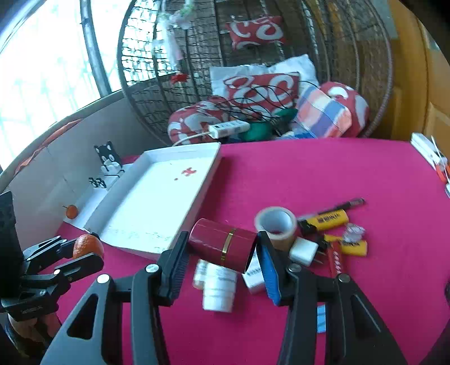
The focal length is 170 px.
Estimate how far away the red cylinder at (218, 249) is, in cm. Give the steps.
Physical size ≈ 2.7 cm
Opposite edges: (214, 264), (228, 224)
Size in the image = √((228 - 214)² + (264 - 224)²) = 42 px
Depth = focal length · physical size / size in the image = 170 · 2.7 / 42 = 10.9 cm
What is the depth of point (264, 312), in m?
0.159
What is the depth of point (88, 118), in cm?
47.9
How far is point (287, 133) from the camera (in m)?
0.532
